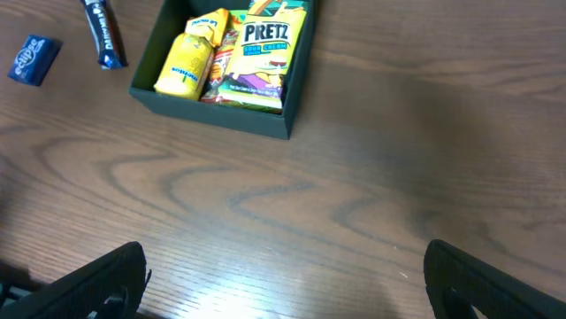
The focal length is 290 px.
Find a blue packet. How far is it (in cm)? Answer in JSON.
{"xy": [36, 56], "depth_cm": 43.5}
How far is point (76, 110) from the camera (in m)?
0.432
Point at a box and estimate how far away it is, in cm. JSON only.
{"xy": [256, 122], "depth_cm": 35.3}
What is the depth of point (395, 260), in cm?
34.6
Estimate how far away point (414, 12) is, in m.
0.433
